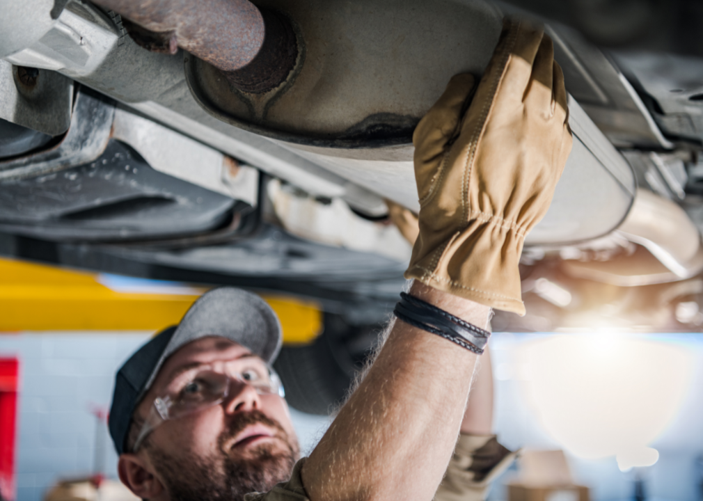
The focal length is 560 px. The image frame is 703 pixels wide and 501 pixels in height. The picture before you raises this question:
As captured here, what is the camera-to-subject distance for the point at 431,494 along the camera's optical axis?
61 cm

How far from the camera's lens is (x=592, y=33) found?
32cm

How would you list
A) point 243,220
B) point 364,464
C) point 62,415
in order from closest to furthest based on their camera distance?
point 364,464
point 243,220
point 62,415

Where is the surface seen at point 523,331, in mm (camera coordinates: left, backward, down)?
(-859, -2793, 405)

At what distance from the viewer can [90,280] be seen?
6.45 feet

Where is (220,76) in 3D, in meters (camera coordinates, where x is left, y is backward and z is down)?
(0.16, -0.67, -0.21)

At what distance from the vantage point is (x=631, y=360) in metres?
6.16

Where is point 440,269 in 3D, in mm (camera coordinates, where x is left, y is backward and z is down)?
(-91, -573, 20)

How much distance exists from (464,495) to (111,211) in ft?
3.10

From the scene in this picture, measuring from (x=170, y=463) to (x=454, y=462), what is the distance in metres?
0.58

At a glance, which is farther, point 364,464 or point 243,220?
point 243,220

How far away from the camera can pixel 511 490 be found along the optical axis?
16.8 feet

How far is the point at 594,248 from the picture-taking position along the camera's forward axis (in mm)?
1622

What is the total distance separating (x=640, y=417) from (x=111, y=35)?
7039mm

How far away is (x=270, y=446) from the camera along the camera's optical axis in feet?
3.44

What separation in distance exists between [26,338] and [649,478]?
6.63 m

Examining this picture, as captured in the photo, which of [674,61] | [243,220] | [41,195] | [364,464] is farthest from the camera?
[243,220]

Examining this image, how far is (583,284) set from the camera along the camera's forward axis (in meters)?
2.19

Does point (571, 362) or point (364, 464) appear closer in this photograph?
point (364, 464)

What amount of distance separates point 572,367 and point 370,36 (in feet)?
21.4

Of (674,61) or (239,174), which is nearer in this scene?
(674,61)

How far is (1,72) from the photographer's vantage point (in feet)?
2.20

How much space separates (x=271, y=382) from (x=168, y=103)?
0.69 metres
